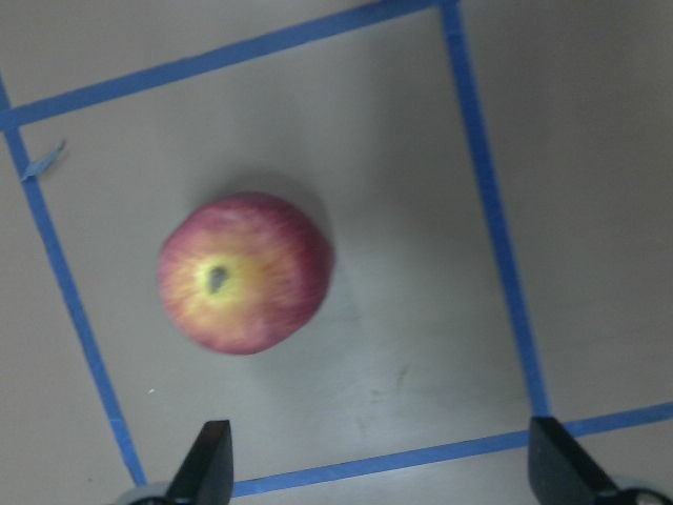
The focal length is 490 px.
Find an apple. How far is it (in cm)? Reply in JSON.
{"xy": [246, 263], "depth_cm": 22.2}
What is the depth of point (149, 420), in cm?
28.0
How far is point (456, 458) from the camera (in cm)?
27.3
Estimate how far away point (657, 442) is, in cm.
26.5
